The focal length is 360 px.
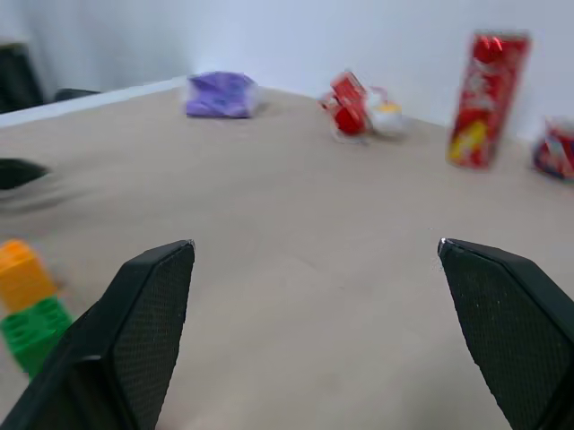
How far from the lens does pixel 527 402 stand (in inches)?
2.56

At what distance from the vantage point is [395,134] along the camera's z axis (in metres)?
0.507

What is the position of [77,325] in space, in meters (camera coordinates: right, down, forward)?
(-0.036, 0.020, 0.061)

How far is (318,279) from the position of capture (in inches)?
10.02

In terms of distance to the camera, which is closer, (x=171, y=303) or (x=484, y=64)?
(x=171, y=303)

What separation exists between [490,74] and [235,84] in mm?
430

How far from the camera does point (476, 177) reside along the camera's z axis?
1.310ft

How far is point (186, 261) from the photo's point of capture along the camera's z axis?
95 mm

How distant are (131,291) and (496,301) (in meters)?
0.075

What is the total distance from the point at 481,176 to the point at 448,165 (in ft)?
0.132

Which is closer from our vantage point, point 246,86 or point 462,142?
point 462,142

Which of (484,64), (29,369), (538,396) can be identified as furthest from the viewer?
(484,64)

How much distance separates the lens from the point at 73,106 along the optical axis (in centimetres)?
75.7

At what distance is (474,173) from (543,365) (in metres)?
0.397

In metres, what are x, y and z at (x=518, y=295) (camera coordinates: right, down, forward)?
(0.046, 0.016, 0.068)

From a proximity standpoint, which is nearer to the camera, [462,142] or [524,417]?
[524,417]

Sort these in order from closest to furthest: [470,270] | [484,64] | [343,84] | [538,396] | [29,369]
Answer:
[538,396] → [470,270] → [29,369] → [484,64] → [343,84]

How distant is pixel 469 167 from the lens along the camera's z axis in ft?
1.378

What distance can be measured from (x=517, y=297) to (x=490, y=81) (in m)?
0.397

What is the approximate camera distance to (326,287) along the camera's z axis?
24.7 centimetres

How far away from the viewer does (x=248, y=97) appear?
0.641 m

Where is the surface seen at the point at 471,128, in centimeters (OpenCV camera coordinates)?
(22.1, -10.1, 40.8)
